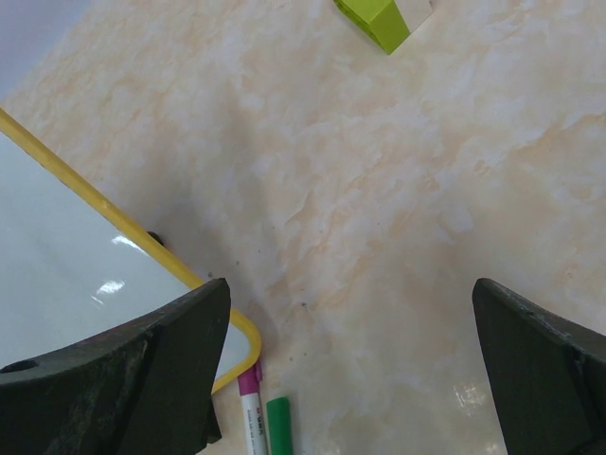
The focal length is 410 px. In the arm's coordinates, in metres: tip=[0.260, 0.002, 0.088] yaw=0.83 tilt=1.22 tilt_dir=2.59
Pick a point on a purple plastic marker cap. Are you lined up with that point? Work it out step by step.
Purple plastic marker cap: at (249, 378)
Spot straight below the gripper: (423, 309)
Error right in the picture ≈ -0.108 m
Error up in the picture ≈ -0.036 m
Picture right, in the arm's axes = (cos(yaw), sin(yaw)) = (cos(0.83), sin(0.83)) = (0.675, 0.738)
Picture up, in the arm's axes = (-sin(yaw), cos(yaw)) = (-0.738, 0.675)
Move = error right × picture right + error up × picture up = -0.108 × (0.675, 0.738) + (-0.036) × (-0.738, 0.675) = (-0.046, -0.104) m
Goal = tip + move = (0.260, 0.002) + (-0.046, -0.104) = (0.214, -0.102) m
Length of the move = √((-0.046)² + (-0.104)²) = 0.114 m
Lined up (within 0.02 m)? 0.114 ≥ 0.02, so no
